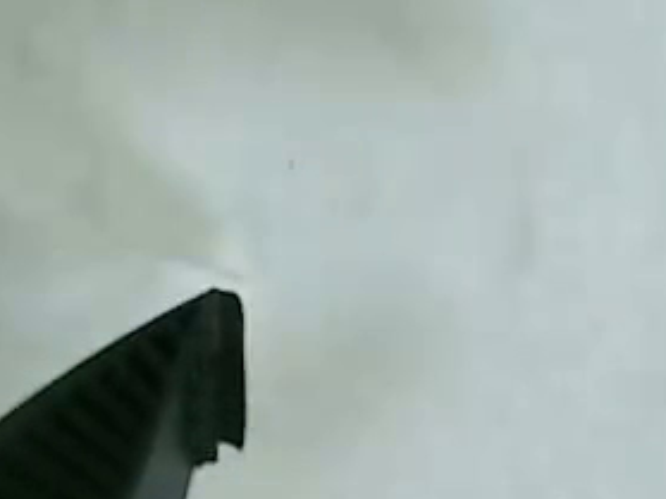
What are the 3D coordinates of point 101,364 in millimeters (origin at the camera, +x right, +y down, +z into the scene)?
(-25, 12, 118)

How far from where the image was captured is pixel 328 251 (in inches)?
6.83

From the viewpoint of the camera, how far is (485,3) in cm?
16.0

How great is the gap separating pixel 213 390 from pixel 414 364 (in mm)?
61

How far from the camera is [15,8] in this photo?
0.522ft

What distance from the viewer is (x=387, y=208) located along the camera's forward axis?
0.171 meters

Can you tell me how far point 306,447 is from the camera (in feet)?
0.614

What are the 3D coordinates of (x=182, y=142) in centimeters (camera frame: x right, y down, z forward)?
(-2.4, -1.7, 16.7)

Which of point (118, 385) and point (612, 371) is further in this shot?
point (612, 371)

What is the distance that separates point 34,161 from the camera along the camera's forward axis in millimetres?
168

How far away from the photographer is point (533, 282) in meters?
0.175

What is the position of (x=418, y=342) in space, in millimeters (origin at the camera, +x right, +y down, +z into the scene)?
(14, 15, 179)

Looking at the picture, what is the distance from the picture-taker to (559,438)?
0.611ft

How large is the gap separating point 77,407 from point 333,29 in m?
0.075

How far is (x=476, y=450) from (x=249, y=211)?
0.189 feet

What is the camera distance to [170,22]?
0.160 m

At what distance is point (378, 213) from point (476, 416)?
40 millimetres

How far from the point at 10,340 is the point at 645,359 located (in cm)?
10.5

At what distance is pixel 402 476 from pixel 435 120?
0.209 ft

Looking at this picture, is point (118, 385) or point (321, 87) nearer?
point (118, 385)
